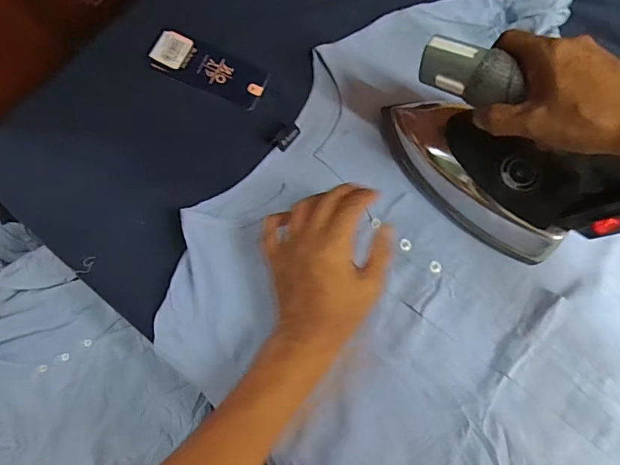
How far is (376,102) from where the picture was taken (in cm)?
43.5

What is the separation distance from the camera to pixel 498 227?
0.387 m

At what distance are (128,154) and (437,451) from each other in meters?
0.377

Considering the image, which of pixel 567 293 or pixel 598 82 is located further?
pixel 567 293

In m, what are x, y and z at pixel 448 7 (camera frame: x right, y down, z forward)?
(0.143, -0.232, 0.449)

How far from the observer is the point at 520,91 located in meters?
0.286

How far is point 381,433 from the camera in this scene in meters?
0.358

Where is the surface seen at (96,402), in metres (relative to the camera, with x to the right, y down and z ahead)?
(-0.287, 0.228, 0.585)

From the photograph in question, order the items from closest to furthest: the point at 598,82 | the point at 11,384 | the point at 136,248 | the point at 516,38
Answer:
the point at 598,82 → the point at 516,38 → the point at 136,248 → the point at 11,384

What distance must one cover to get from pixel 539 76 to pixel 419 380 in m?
0.247

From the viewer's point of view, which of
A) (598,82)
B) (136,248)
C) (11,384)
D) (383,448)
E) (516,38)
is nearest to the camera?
(598,82)

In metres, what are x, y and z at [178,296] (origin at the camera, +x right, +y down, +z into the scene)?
(-0.113, 0.055, 0.373)

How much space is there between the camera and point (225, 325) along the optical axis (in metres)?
0.373

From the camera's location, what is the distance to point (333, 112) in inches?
16.93

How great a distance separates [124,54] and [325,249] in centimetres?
31.8

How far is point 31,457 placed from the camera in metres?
0.566

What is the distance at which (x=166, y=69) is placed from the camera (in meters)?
0.440

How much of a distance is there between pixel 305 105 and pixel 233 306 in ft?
0.675

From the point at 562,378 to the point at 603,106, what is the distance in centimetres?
23.3

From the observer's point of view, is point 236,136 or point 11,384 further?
point 11,384

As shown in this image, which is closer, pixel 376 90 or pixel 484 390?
pixel 484 390

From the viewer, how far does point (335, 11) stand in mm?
470

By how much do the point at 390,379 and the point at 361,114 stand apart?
25.0cm
